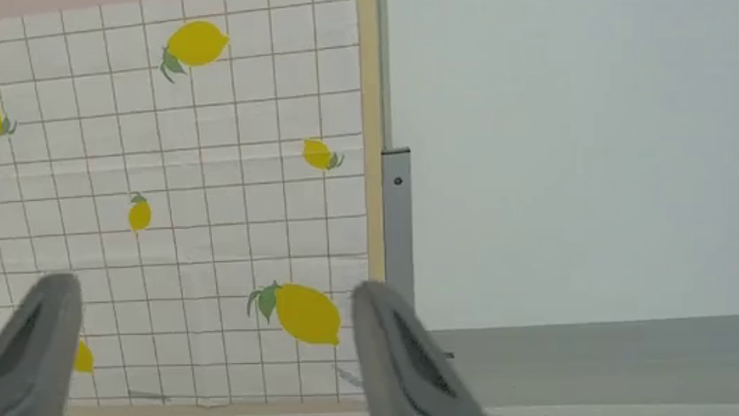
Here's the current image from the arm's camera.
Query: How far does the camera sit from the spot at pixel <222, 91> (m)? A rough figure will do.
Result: Around 0.83 m
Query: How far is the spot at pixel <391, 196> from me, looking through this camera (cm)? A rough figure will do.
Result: Around 107 cm
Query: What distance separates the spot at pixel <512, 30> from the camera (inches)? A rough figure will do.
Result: Around 41 in
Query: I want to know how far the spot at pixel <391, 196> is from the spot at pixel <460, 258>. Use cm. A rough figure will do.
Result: Around 16 cm
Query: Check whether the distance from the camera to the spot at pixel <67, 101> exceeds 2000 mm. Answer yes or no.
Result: No
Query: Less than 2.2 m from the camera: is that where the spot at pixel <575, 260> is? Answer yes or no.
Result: Yes
